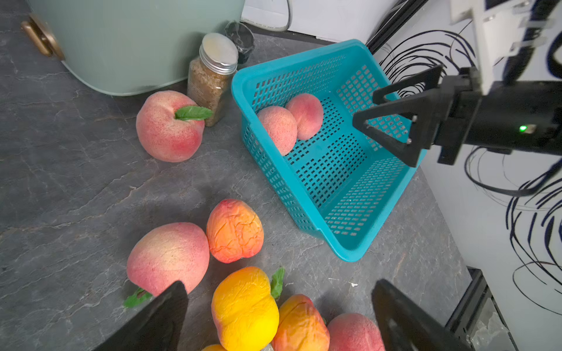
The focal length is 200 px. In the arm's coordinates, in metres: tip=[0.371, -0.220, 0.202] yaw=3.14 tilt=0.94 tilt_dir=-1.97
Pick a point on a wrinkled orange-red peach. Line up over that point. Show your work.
Wrinkled orange-red peach: pixel (234, 230)
Spot straight below the gripper: (209, 271)
Gap right in the picture ≈ 0.012 m
Gap up in the picture ≈ 0.041 m
Picture right, in the arm's axes = (cos(yaw), sin(yaw)) = (cos(3.14), sin(3.14)) = (-1.000, 0.002)
Picture up, in the arm's axes = (-sin(yaw), cos(yaw)) = (-0.002, -1.000)
Move = gap right × picture right + gap up × picture up = 0.012 × (-1.000, 0.002) + 0.041 × (-0.002, -1.000) = (-0.012, -0.041) m
Goal = tip + move = (0.371, -0.220) + (-0.012, -0.041) = (0.359, -0.261) m
Length of the move = √((-0.012)² + (-0.041)²) = 0.043 m
Lined up already (within 0.02 m)? 0.043 ≥ 0.02, so no
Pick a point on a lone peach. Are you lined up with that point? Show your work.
Lone peach: pixel (167, 127)
Spot straight below the gripper: (209, 271)
Gap right in the picture ≈ -0.073 m
Gap up in the picture ≈ 0.140 m
Picture right, in the arm's axes = (cos(yaw), sin(yaw)) = (cos(3.14), sin(3.14)) = (-1.000, 0.002)
Picture up, in the arm's axes = (-sin(yaw), cos(yaw)) = (-0.002, -1.000)
Move = gap right × picture right + gap up × picture up = -0.073 × (-1.000, 0.002) + 0.140 × (-0.002, -1.000) = (0.073, -0.140) m
Goal = tip + move = (0.371, -0.220) + (0.073, -0.140) = (0.444, -0.360) m
Length of the move = √(0.073² + (-0.140)²) = 0.158 m
Lined up (within 0.02 m)? 0.158 ≥ 0.02, so no
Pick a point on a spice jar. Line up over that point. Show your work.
Spice jar: pixel (212, 76)
Spot straight below the gripper: (209, 271)
Gap right in the picture ≈ -0.036 m
Gap up in the picture ≈ 0.203 m
Picture right, in the arm's axes = (cos(yaw), sin(yaw)) = (cos(3.14), sin(3.14)) = (-1.000, 0.002)
Picture up, in the arm's axes = (-sin(yaw), cos(yaw)) = (-0.002, -1.000)
Move = gap right × picture right + gap up × picture up = -0.036 × (-1.000, 0.002) + 0.203 × (-0.002, -1.000) = (0.036, -0.203) m
Goal = tip + move = (0.371, -0.220) + (0.036, -0.203) = (0.407, -0.423) m
Length of the move = √(0.036² + (-0.203)²) = 0.206 m
Lined up already (within 0.02 m)? 0.206 ≥ 0.02, so no
